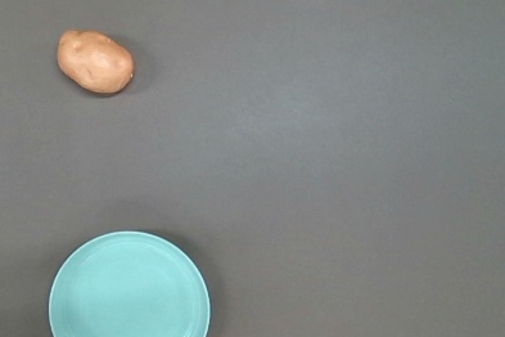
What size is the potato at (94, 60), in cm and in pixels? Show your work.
Physical size ≈ 9.2 cm
Edge pixels: (60, 37), (127, 83)
Size in pixels = √((127 - 60)² + (83 - 37)²) = 81 px
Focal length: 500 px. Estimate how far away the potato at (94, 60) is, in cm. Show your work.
Distance = focal length × physical size / size in pixels = 500 × 9.2 / 81 = 56.8 cm
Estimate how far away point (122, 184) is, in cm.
62.7
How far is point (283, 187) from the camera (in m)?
0.627
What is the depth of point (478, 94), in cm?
62.1
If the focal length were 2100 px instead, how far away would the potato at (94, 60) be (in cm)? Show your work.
Distance = focal length × physical size / size in pixels = 2100 × 9.2 / 81 = 238.5 cm
